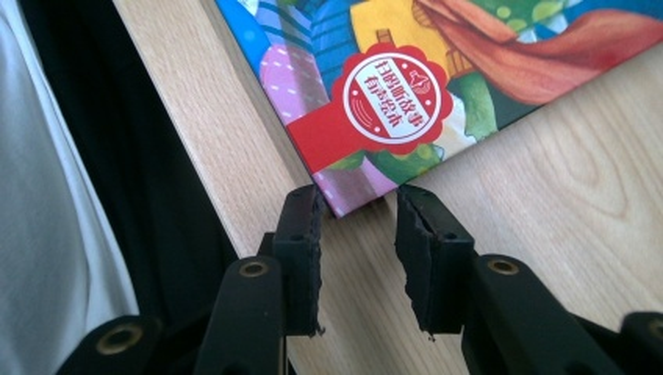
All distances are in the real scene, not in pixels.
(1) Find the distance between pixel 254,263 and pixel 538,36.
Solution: 0.111 m
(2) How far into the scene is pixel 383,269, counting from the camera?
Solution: 0.110 m
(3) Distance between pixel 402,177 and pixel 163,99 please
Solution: 0.088 m
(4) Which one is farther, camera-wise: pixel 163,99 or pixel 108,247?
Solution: pixel 108,247
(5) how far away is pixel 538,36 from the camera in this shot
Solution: 0.108 m
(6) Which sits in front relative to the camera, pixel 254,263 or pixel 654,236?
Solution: pixel 254,263
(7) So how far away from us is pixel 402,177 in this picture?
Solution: 0.093 m
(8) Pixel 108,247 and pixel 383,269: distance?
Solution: 0.141 m
